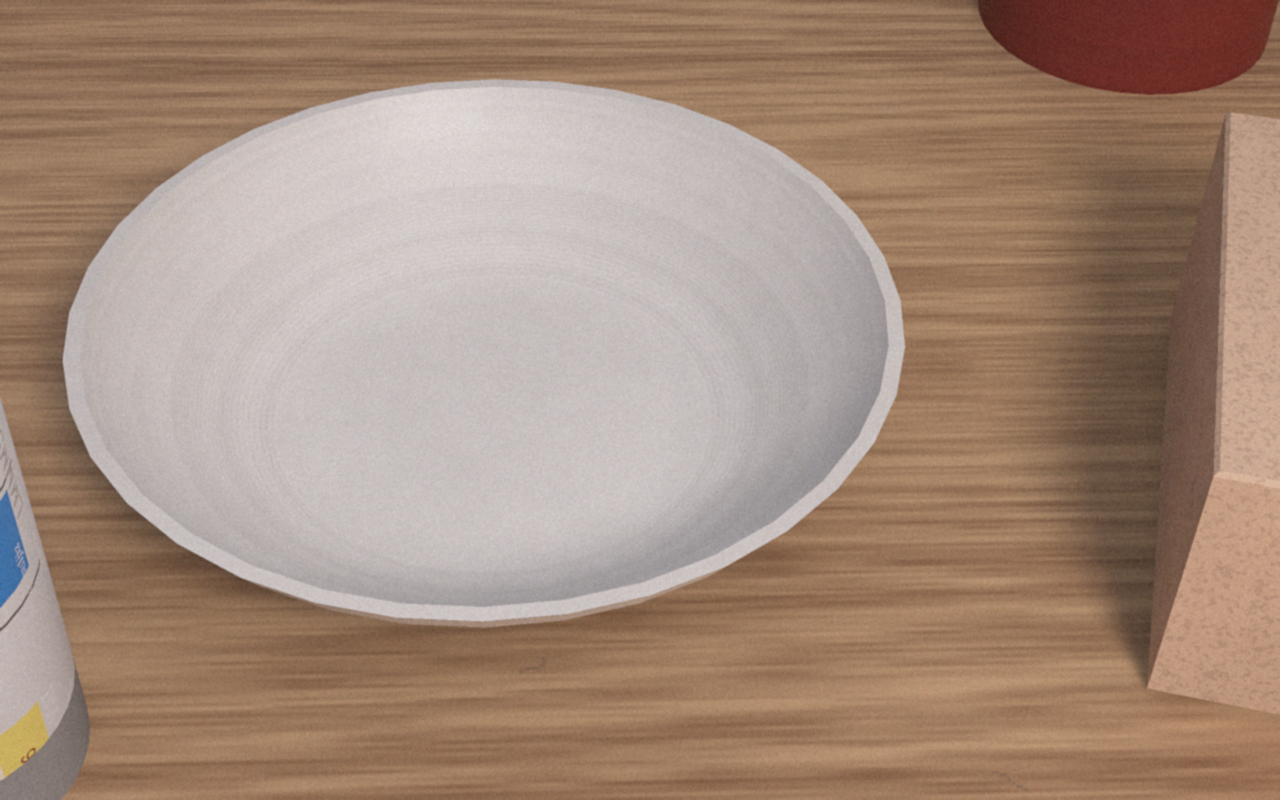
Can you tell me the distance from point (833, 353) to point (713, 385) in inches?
1.09

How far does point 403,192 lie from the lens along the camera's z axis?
0.412 m

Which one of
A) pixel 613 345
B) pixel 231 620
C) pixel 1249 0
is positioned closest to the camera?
pixel 231 620

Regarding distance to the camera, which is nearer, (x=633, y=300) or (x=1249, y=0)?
(x=633, y=300)

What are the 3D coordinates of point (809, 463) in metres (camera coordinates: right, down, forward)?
(0.031, 0.012, 0.345)

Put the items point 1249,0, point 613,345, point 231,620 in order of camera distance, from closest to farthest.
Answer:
point 231,620
point 613,345
point 1249,0

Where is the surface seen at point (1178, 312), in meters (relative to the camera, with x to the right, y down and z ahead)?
(0.113, -0.018, 0.394)

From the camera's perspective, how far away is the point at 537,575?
0.342 m

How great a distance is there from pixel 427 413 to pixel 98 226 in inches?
4.06

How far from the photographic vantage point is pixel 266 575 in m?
0.307

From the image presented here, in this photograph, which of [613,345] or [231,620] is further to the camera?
[613,345]

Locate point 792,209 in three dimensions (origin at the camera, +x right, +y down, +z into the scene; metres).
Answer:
(0.032, -0.040, 0.392)

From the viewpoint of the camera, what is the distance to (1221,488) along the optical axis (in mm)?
298

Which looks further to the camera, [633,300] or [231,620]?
[633,300]

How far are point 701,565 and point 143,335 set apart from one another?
127 millimetres

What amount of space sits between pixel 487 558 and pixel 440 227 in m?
0.094

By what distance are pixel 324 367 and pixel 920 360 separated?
124 mm

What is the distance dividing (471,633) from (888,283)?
0.105m

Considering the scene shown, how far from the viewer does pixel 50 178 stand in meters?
0.439

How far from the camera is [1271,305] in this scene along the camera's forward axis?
327 mm

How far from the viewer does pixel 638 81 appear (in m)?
0.475

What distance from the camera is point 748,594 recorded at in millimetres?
348

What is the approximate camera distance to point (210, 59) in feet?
1.570
